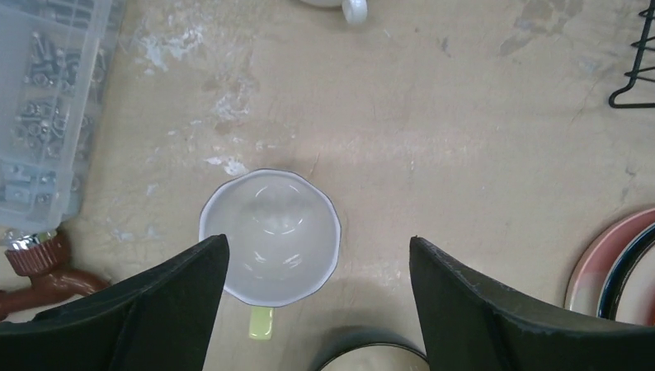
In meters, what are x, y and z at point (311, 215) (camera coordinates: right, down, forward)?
(-0.010, 0.018, 0.215)

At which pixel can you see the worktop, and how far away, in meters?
(443,132), 0.325 meters

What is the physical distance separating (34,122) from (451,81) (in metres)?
0.338

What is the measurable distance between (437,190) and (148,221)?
26.2 centimetres

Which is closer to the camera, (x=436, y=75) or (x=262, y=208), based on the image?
(x=262, y=208)

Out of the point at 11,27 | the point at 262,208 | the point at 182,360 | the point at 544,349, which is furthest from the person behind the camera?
the point at 11,27

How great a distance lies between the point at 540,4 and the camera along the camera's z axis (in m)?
0.318

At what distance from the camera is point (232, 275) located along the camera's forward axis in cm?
21.2

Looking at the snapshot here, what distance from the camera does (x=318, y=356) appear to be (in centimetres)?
34.1

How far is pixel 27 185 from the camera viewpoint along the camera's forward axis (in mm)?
269

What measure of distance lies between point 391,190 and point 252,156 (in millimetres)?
129

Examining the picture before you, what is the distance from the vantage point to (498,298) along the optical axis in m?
0.081

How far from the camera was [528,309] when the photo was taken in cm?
7.2

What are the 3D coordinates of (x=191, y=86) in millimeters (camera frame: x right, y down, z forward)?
(-116, -85, 304)

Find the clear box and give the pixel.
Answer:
[39, 91]

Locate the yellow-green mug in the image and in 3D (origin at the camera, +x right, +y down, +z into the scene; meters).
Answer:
[270, 236], at (-0.036, 0.032, 0.224)

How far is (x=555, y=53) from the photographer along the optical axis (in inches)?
12.76

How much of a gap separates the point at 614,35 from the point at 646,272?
0.223 meters

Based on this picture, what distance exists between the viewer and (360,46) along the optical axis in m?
0.310
